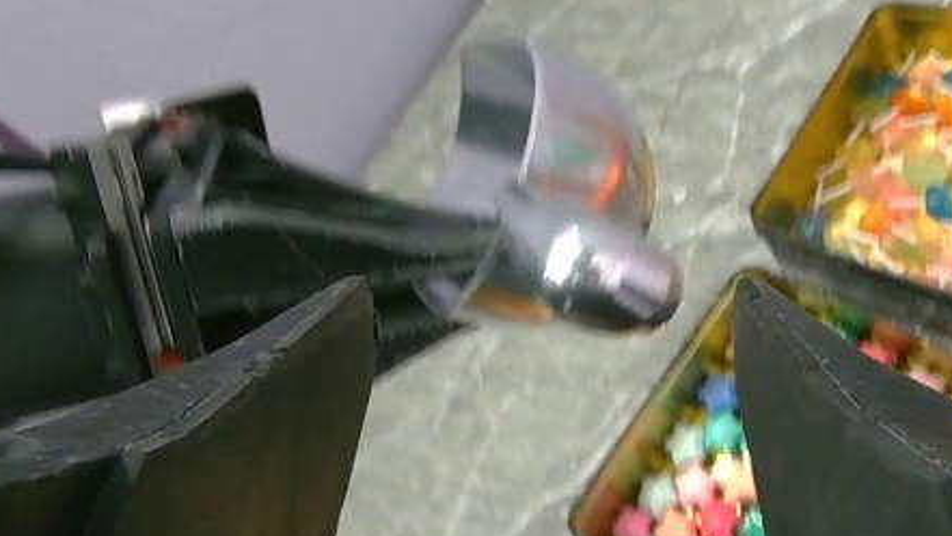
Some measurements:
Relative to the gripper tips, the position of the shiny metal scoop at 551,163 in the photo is higher.
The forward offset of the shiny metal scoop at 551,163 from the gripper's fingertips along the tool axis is 0.029 m.
